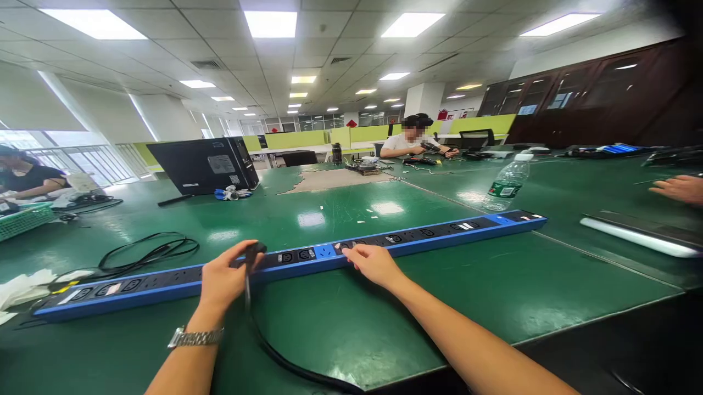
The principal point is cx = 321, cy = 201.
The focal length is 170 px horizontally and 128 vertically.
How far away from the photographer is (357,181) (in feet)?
3.302

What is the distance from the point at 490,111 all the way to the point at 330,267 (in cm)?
678.5

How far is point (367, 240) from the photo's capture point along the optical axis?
0.407m

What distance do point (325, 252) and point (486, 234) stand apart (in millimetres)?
393

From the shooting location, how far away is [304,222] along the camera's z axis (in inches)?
23.00

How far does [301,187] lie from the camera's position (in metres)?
0.994

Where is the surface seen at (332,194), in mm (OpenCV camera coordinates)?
(51, -42, 826)

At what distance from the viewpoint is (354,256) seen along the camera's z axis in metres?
0.319

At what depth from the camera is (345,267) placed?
0.367 m

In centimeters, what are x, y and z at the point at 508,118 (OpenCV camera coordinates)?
(361.9, -213.9, 333.8)

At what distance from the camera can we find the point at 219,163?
0.920 metres

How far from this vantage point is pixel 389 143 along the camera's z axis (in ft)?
5.806

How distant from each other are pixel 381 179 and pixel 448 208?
1.517 ft

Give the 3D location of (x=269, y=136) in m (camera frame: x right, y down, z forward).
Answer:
(-1.313, -2.148, 4.328)

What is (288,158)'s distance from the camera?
213.0cm

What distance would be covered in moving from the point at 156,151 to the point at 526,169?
1462mm

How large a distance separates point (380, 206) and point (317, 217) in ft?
0.812
